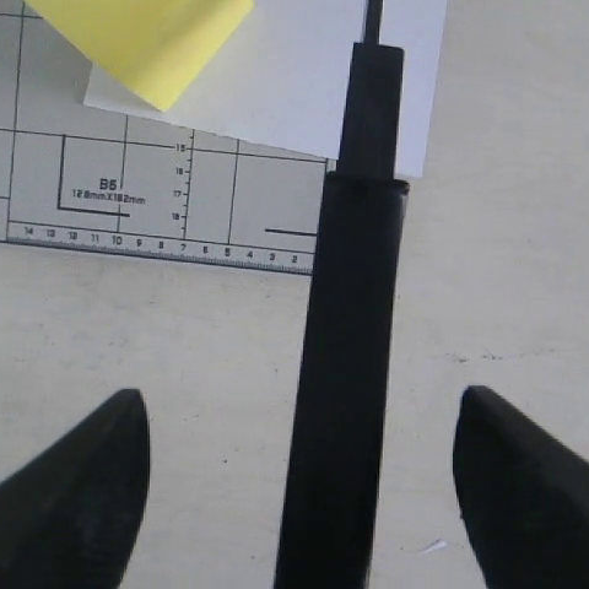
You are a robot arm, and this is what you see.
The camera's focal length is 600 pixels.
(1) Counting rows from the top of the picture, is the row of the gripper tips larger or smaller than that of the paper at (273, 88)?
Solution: Larger
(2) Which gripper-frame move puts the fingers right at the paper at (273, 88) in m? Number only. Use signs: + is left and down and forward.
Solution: [0.011, -0.053, 0.169]
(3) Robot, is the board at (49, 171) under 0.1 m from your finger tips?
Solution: No
